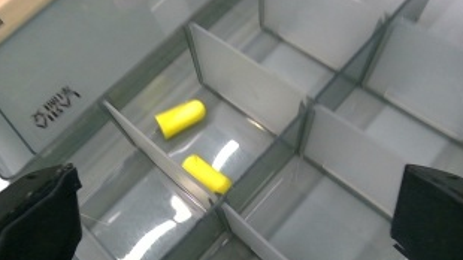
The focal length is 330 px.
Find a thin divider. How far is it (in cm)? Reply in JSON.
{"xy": [233, 218], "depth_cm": 10.9}
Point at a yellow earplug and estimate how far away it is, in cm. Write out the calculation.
Location: (185, 115)
Opposite edges: (160, 128), (204, 106)
Size in pixels = √((204 − 160)² + (128 − 106)²) = 49 px
Physical size ≈ 2.4 cm
Depth = focal length × physical size / size in pixels = 330 × 2.4 / 49 = 16.2 cm
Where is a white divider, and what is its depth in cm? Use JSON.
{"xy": [460, 90], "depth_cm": 12.4}
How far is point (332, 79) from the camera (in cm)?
11.8
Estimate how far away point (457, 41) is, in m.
0.16
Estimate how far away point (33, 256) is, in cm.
6.8
